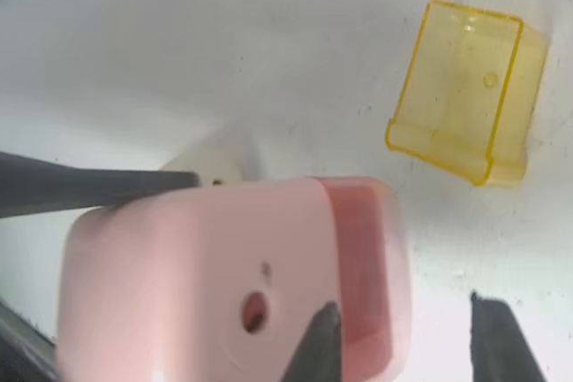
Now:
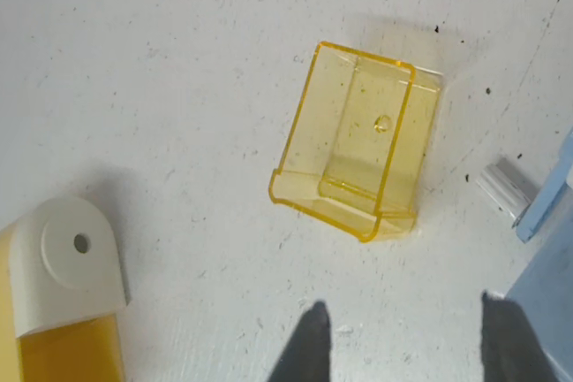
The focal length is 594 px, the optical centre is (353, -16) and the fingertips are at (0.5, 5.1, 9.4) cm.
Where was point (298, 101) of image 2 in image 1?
[410, 58]
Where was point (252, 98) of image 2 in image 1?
[366, 58]
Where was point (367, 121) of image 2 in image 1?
[476, 78]
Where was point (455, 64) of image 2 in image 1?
[562, 21]
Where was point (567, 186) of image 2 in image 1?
out of view
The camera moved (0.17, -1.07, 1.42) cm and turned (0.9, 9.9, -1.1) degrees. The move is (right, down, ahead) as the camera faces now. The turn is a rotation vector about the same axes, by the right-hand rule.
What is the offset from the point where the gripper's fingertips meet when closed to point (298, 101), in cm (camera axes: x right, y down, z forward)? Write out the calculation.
Same point in image 1: (410, 58)
Lens distortion: small, but non-square pixels can throw off triangulation
Depth by eye ~ 23.4 cm
Right of the camera ~ -2.2 cm
Down from the camera ~ 4.3 cm
Offset = (right, down, depth) - fingertips = (-2.2, 4.3, 23.4) - (0.5, 5.1, 9.4) = (-2.7, -0.8, 14.0) cm
Between the fingers? no
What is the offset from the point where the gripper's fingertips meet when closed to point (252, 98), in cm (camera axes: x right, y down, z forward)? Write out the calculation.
Same point in image 1: (366, 58)
Lens distortion: small
With the camera's turn undone = (366, 58) rotated by (-0.9, -9.9, 1.1) degrees = (261, 68)
Disparity in y = 68 - 98 = -30 px
Pixels from centre = 68 - (-16) = 84 px
Depth = (focal length * move down - pixels from centre * move ahead) / disparity = (594 * (-1.07) - 84 * 1.42) / (-30) = (-635.58 - 119.28) / (-30) = -754.86 / (-30) = 25.2 cm
Right of the camera ~ -4.3 cm
Down from the camera ~ 4.5 cm
Offset = (right, down, depth) - fingertips = (-4.3, 4.5, 25.2) - (0.5, 5.1, 9.4) = (-4.8, -0.6, 15.8) cm
Between the fingers? no
